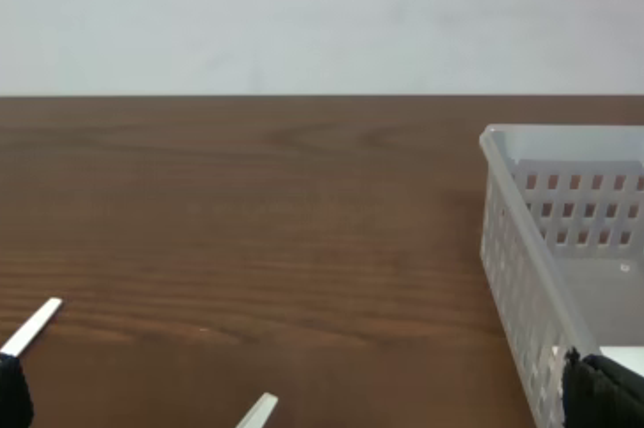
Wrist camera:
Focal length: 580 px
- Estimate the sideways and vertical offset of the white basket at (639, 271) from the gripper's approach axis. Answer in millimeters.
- In gripper coordinates, pointing the fingers straight at the white basket at (639, 271) calls for a shift of 226 mm right and 140 mm down.
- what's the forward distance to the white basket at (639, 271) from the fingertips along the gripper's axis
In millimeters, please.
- Something like 235 mm.
